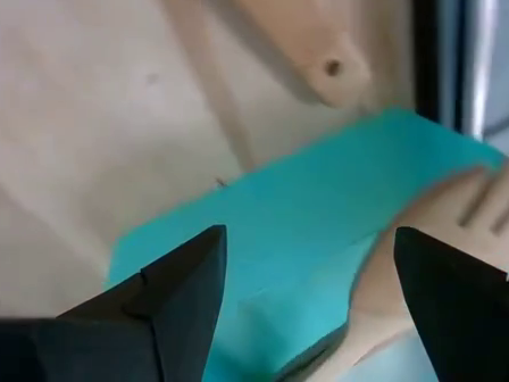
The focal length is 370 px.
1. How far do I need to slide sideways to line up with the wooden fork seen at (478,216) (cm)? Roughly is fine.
7cm right to line up with the wooden fork seen at (478,216).
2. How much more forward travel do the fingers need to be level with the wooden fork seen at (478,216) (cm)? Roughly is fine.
Still 4cm.
